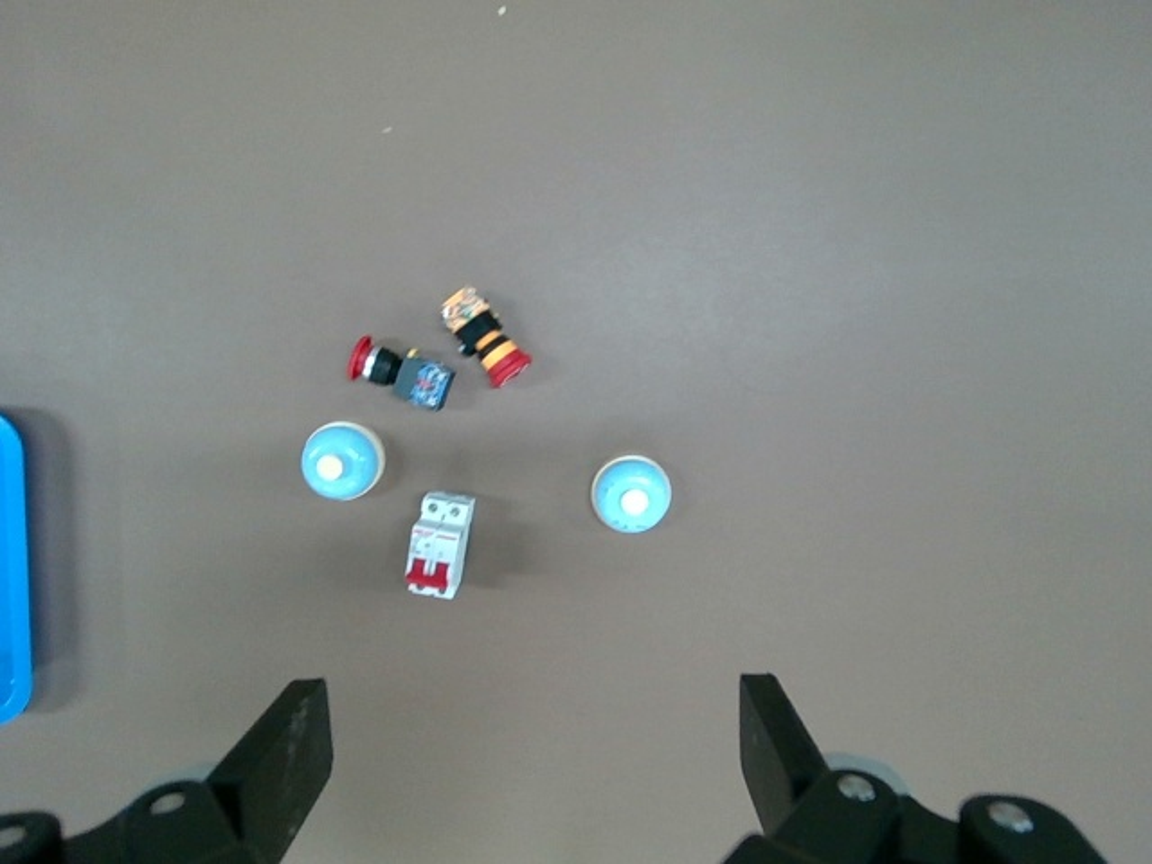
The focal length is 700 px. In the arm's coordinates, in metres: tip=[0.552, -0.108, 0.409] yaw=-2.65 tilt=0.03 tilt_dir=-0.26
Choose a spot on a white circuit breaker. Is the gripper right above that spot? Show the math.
White circuit breaker: pixel (438, 548)
Spot straight below the gripper: (573, 458)
Error right in the image ≈ -0.101 m
Error up in the image ≈ -0.057 m
Image right, in the arm's axes = (cos(yaw), sin(yaw)) = (cos(-2.65), sin(-2.65)) = (-0.882, -0.472)
Image up, in the arm's axes = (-sin(yaw), cos(yaw)) = (0.472, -0.882)
Move = error right × image right + error up × image up = -0.101 × (-0.882, -0.472) + (-0.057) × (0.472, -0.882) = (0.062, 0.098) m
Goal = tip + move = (0.552, -0.108) + (0.062, 0.098) = (0.614, -0.010) m
Length of the move = √(0.062² + 0.098²) = 0.116 m
Lined up (within 0.02 m)? 0.116 ≥ 0.02, so no
